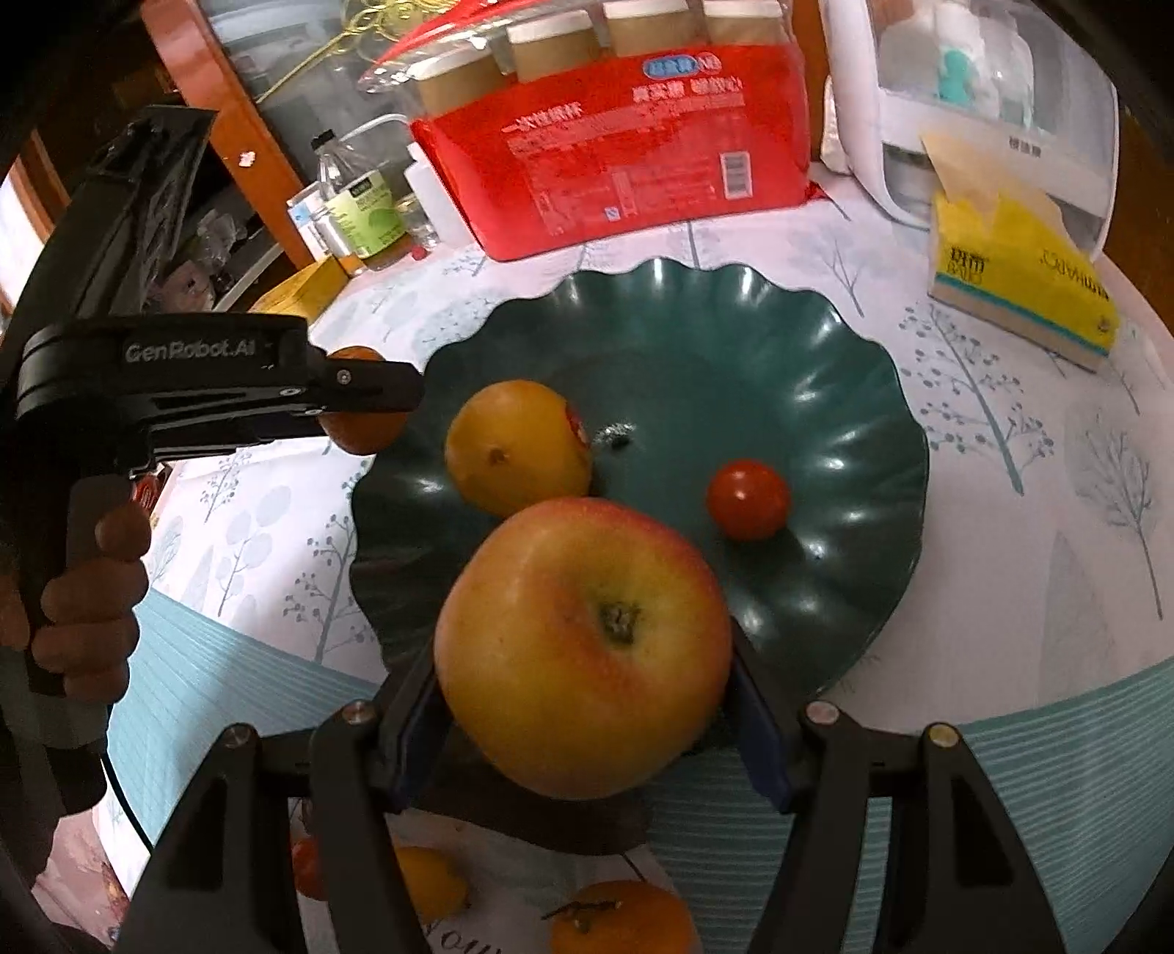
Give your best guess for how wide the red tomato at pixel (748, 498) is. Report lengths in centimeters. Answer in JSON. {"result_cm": 2.6}
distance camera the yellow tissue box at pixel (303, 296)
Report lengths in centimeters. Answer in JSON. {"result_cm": 40.3}
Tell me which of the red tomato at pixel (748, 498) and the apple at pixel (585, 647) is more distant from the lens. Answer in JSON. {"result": "red tomato"}
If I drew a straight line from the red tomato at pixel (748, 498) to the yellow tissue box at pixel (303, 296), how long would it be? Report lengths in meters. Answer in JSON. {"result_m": 0.526}
